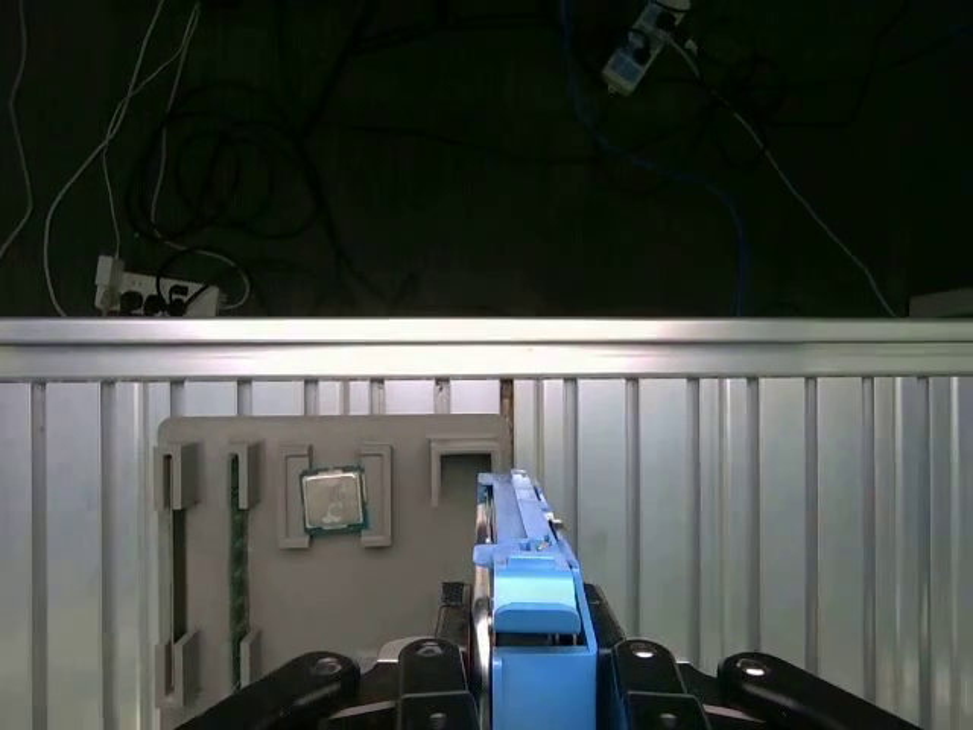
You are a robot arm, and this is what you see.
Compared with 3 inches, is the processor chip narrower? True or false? True
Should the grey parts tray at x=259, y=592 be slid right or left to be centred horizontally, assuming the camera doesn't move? right
